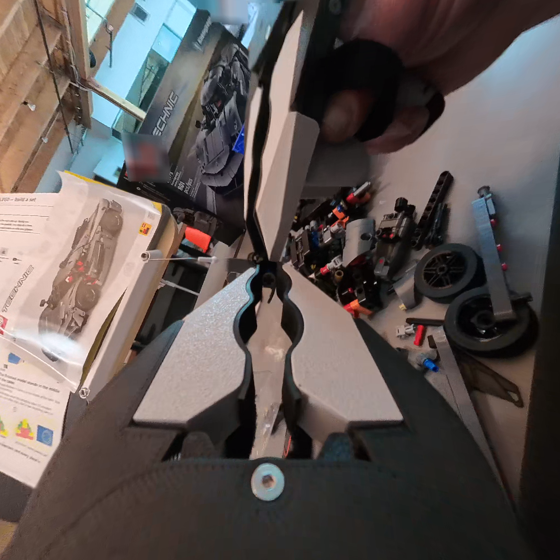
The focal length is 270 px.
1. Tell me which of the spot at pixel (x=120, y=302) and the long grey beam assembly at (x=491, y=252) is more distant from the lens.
The spot at pixel (x=120, y=302).
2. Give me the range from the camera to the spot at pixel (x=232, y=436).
About 27.1 centimeters.
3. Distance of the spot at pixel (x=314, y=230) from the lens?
About 27.9 centimeters.
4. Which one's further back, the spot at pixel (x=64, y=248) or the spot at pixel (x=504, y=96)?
The spot at pixel (x=64, y=248).
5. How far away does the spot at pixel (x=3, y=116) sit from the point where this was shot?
About 430.1 centimeters.
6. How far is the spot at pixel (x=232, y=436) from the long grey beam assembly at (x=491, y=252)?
About 27.4 centimeters.
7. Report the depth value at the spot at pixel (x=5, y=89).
About 432.4 centimeters.
